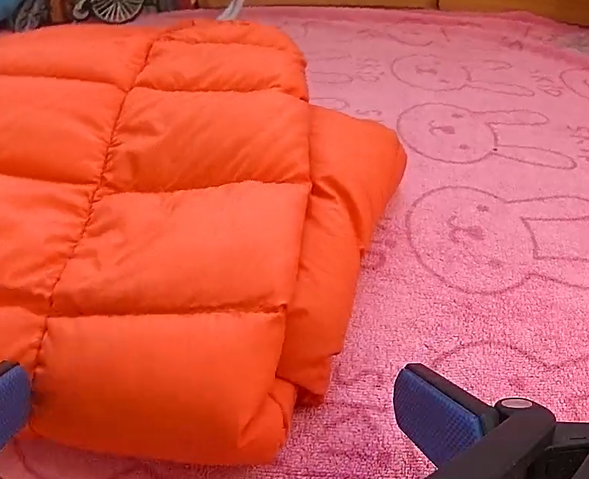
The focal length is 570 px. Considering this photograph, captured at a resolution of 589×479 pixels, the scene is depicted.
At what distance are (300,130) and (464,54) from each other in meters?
0.291

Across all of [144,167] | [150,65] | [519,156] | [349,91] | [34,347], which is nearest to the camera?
[34,347]

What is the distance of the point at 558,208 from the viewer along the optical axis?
0.260m

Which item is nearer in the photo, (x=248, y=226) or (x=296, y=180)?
(x=248, y=226)

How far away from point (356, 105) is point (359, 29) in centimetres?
17.1

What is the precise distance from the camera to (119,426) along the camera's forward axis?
0.454 ft

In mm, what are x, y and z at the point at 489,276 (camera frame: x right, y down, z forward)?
(80, 15, 222)

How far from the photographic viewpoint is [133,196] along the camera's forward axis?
183mm

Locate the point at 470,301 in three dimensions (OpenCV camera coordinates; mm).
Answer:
(68, 24, 211)

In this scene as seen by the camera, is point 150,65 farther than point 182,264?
Yes

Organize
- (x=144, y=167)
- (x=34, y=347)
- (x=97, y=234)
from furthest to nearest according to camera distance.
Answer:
(x=144, y=167) > (x=97, y=234) > (x=34, y=347)

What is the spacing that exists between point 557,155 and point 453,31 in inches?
9.31

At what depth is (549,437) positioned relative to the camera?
0.084m

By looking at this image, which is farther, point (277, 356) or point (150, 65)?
point (150, 65)

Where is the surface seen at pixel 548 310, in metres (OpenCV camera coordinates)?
(0.099, 0.027, 0.205)

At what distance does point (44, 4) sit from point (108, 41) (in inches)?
16.50

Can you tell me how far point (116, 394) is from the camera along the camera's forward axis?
0.137 metres

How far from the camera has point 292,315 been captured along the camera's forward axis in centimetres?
15.8

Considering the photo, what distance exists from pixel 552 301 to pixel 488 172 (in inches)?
3.87

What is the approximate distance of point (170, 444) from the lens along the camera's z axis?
13.9cm

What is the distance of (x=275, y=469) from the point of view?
0.516 feet

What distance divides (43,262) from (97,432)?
0.053 m

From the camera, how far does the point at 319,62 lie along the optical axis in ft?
1.407
